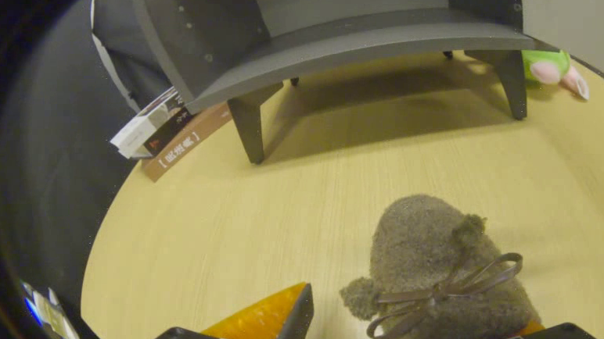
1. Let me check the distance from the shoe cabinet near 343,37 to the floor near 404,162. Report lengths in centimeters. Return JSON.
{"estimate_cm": 19.1}
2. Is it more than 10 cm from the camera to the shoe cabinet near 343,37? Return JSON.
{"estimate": true}
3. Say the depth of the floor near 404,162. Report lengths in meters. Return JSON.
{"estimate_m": 0.246}
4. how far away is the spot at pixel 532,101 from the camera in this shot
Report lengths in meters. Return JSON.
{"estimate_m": 0.243}
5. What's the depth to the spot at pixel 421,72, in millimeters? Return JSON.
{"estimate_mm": 406}
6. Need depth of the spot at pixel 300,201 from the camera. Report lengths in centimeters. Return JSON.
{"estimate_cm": 25.7}
